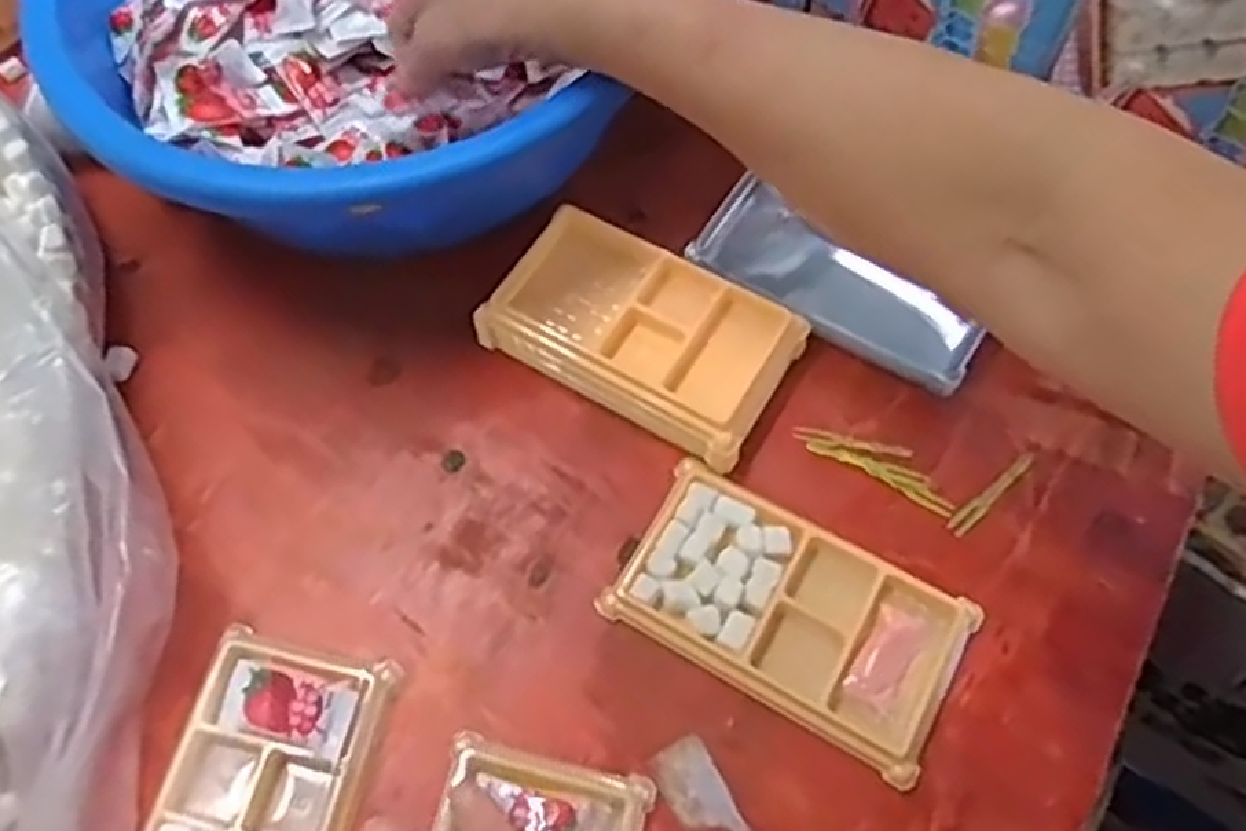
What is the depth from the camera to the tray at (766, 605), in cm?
43.5
